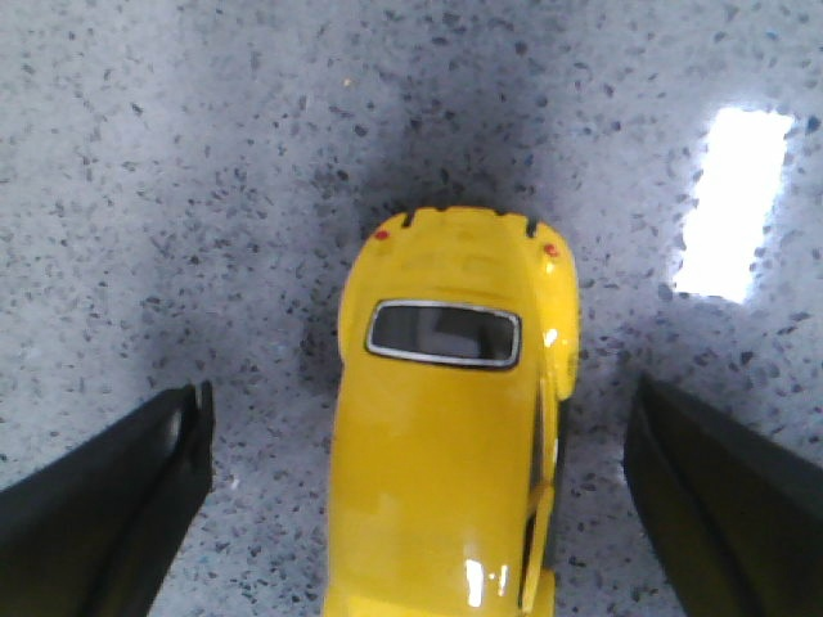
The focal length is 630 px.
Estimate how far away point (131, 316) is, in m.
0.159
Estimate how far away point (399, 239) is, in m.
0.115
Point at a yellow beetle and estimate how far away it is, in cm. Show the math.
Position in the image: (458, 337)
Edges: (338, 408), (557, 419)
Size in pixels = √((557 − 338)² + (419 − 408)²) = 219 px
Physical size ≈ 3.8 cm
Depth = focal length × physical size ÷ size in pixels = 630 × 3.8 ÷ 219 = 10.9 cm
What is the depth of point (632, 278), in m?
0.128
